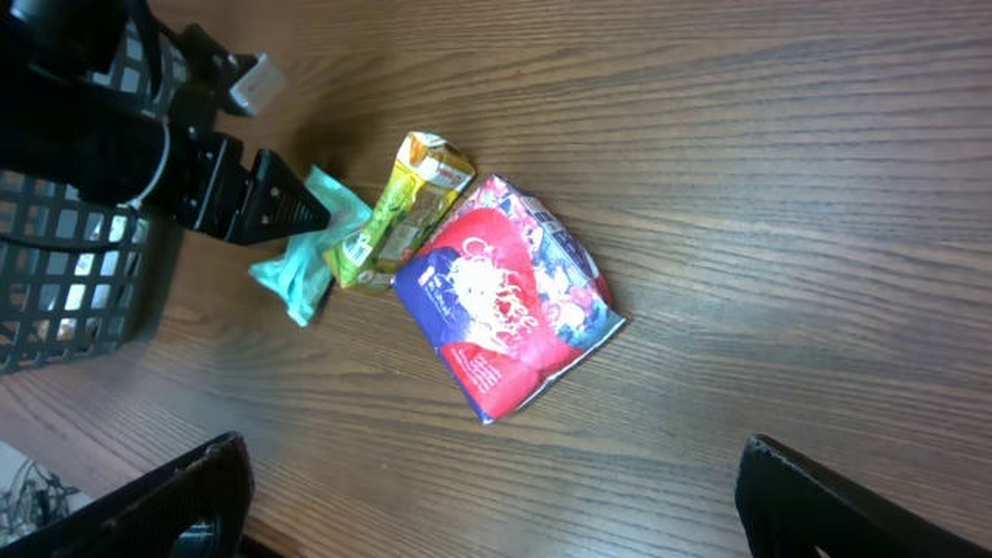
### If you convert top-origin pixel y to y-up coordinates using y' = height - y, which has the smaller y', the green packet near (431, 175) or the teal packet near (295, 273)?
The teal packet.

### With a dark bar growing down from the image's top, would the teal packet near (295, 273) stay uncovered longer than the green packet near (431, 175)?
Yes.

